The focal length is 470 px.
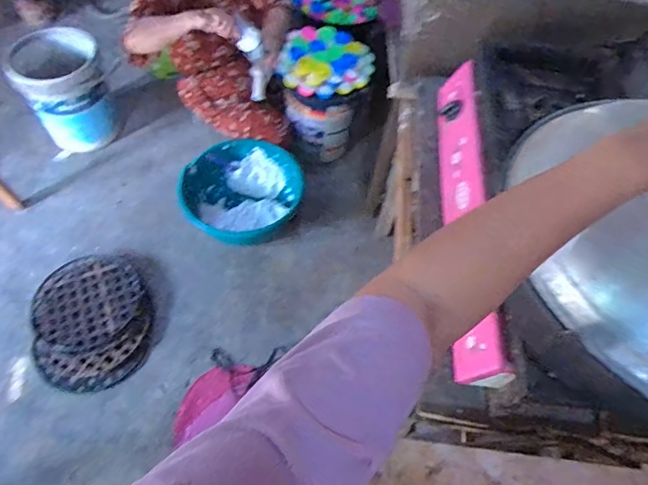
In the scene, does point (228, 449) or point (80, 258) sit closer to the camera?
point (228, 449)

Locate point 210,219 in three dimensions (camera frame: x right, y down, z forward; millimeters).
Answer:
(-413, -84, 1710)

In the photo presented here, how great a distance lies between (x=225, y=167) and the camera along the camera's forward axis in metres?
1.823

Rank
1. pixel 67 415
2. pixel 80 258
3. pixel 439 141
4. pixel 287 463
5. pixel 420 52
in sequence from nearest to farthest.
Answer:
pixel 287 463 → pixel 439 141 → pixel 420 52 → pixel 67 415 → pixel 80 258

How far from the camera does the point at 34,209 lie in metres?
1.721

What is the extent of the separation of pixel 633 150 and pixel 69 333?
152.9cm

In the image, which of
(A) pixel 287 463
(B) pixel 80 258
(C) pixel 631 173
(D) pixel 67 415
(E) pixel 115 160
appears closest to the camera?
(A) pixel 287 463

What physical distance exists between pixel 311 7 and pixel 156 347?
5.219ft

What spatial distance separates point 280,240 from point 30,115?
1.237 meters

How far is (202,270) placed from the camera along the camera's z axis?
5.282 ft

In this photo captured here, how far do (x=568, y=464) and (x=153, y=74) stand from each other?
2201 millimetres

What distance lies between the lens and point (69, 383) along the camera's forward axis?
4.620 feet

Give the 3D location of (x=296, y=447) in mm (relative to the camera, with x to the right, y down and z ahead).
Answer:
(-12, 94, 214)

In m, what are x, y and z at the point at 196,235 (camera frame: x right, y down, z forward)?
(-0.436, -0.024, 1.604)

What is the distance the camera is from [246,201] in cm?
179.8

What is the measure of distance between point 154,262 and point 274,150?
2.031ft

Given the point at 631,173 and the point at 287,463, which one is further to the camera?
the point at 631,173

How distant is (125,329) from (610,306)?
1395 millimetres

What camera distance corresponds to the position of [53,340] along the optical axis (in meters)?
1.435

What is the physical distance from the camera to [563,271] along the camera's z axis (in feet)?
1.579

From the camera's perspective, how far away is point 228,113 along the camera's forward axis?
6.008 ft

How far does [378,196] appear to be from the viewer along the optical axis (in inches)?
68.94

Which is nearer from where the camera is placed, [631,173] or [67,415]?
[631,173]
